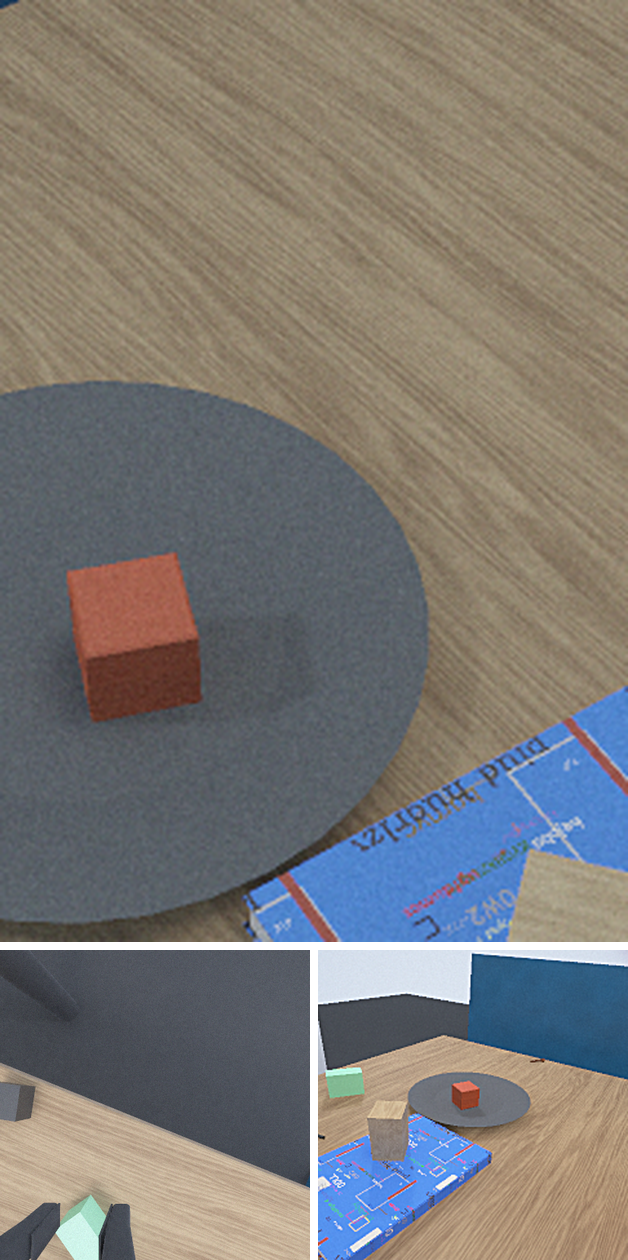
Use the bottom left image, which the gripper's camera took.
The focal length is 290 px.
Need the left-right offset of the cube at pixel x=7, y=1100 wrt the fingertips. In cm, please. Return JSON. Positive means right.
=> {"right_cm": -10.5}
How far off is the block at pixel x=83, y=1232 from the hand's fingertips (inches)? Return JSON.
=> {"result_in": 5.0}
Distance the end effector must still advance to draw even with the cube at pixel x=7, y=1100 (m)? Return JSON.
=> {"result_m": 0.115}
